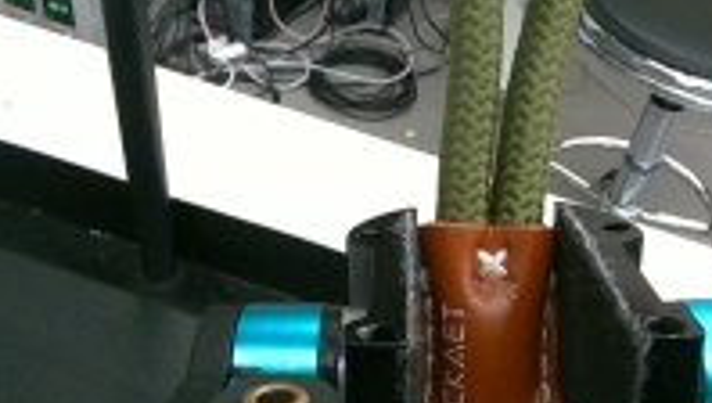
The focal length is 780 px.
Measured from the camera, the brown leather tag located at <483, 376> is 3.3 in away.
Measured in 3D, the distance from the brown leather tag located at <483, 376> to point <627, 304> is 0.8 in.
In camera coordinates, point <375, 199> has a depth of 13.8 in.
